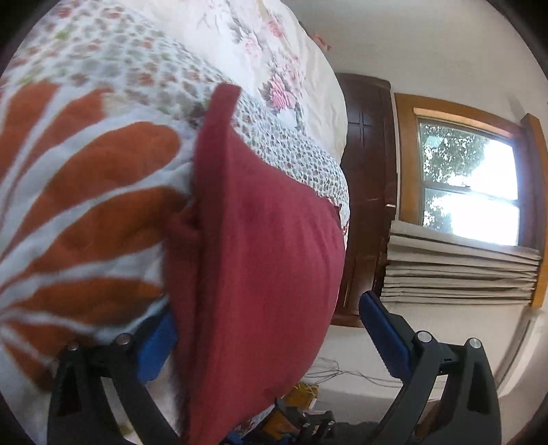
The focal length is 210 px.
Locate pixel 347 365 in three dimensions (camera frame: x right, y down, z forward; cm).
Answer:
(59.6, 106.4, 137.9)

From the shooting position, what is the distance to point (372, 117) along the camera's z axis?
4.076ft

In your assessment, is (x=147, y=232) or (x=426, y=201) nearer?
(x=147, y=232)

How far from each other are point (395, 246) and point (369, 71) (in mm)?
1500

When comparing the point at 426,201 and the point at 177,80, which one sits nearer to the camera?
the point at 177,80

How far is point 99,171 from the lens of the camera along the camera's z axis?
6.2 cm

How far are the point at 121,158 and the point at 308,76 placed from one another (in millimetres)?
1010

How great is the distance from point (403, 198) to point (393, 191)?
98 mm

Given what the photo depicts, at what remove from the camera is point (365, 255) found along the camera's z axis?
126.5cm

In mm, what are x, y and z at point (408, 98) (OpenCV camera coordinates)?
(1085, -1086, 1166)

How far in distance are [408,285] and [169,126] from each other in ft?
4.698

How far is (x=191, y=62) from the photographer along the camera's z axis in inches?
5.53

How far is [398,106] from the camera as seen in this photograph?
3.950 ft

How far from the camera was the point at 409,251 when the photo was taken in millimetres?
1095

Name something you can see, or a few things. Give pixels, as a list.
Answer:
- quilted bedspread [85,191]
- window [469,181]
- paler floral cover [274,44]

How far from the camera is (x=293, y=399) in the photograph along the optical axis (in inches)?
53.10

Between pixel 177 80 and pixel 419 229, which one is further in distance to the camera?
pixel 419 229

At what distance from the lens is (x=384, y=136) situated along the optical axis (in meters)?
1.226
